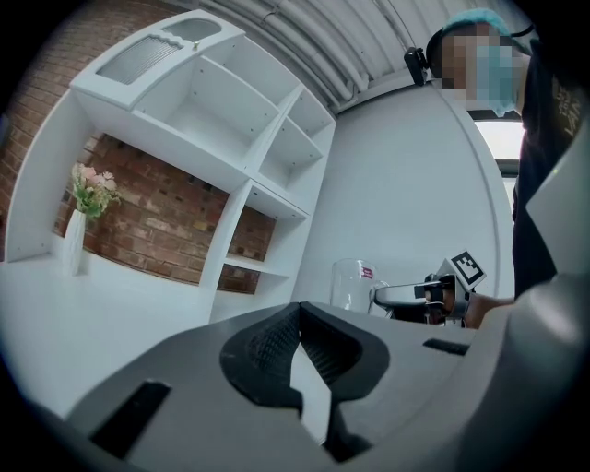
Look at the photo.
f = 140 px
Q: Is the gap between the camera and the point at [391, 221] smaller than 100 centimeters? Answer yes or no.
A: Yes
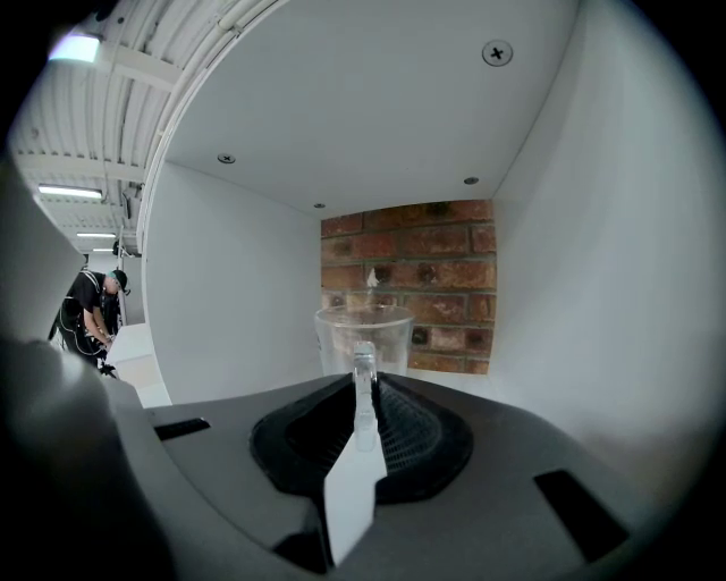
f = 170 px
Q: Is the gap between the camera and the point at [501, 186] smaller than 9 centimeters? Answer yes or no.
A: No
